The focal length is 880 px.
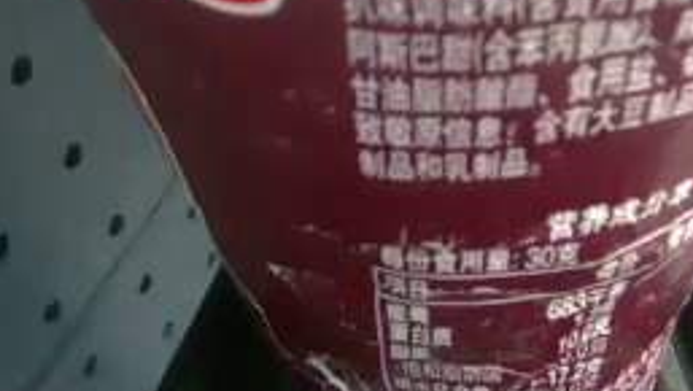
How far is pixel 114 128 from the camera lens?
0.187 metres

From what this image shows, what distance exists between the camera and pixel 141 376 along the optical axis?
0.732ft

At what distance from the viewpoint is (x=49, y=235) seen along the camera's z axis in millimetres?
177

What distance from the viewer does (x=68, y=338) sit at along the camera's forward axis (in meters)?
0.191

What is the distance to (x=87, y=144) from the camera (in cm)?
18.0

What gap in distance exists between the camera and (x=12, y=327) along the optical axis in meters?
0.173

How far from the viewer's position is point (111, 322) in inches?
8.07

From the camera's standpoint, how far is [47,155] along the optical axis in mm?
170

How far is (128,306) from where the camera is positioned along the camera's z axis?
0.686 ft
